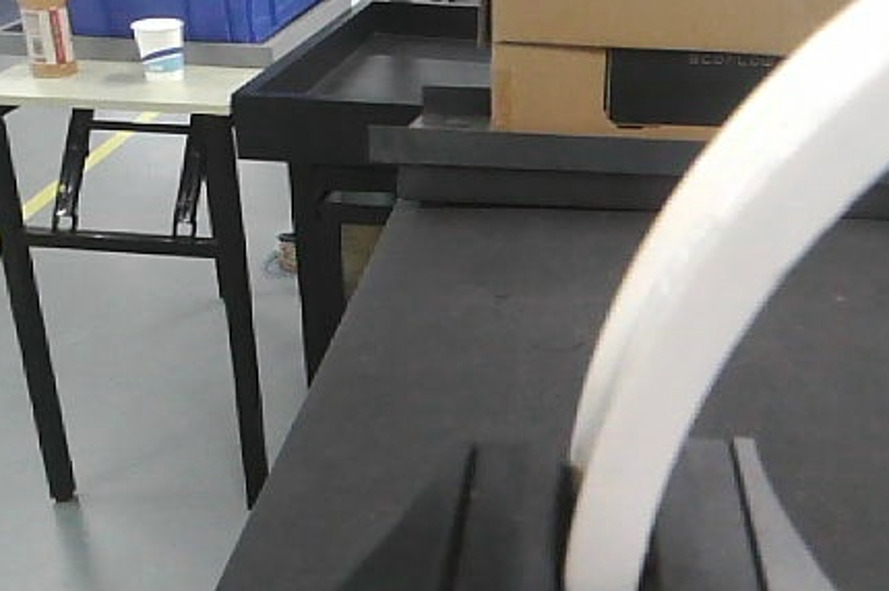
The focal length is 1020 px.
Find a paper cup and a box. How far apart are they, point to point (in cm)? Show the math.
Paper cup: pixel (158, 36), depth: about 144.3 cm
Box: pixel (644, 44), depth: about 96.6 cm
Gap in the image plane: about 65.9 cm
Depth gap = 144.3 - 96.6 = 47.7 cm
Distance = sqrt(gap in the image plane^2 + depth gap^2) = sqrt(65.9^2 + 47.7^2) = 81.4 cm
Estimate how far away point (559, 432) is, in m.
0.678
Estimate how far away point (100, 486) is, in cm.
167.8
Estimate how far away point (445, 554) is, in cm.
8.5
